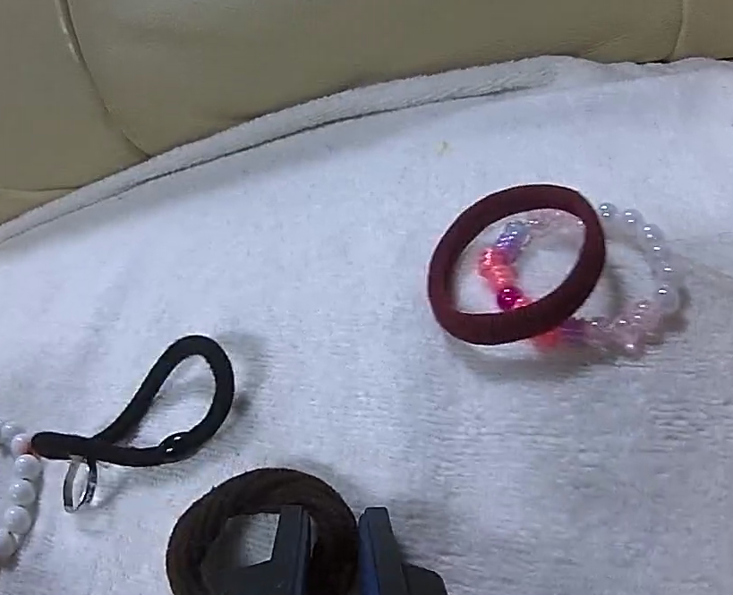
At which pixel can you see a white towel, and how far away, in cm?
(587, 509), 10.8 cm

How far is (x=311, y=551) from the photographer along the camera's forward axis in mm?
107

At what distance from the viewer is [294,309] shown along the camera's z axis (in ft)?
0.548

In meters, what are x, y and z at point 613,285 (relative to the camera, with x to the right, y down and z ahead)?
(0.066, -0.005, 0.138)

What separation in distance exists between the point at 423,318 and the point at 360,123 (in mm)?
108

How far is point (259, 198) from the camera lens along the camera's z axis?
0.210m

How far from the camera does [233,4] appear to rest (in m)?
0.208

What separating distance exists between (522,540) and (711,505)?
0.147ft

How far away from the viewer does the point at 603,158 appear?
0.558 feet

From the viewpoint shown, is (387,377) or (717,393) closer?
(717,393)

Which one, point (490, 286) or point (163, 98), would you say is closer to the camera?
point (490, 286)

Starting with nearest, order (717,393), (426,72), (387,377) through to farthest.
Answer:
1. (717,393)
2. (387,377)
3. (426,72)

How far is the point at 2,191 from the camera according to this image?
10.96 inches

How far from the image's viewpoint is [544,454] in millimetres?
119

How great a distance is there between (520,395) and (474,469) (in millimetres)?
21

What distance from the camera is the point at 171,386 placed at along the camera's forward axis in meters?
0.162

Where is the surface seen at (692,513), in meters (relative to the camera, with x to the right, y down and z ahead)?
(0.072, 0.044, 0.098)
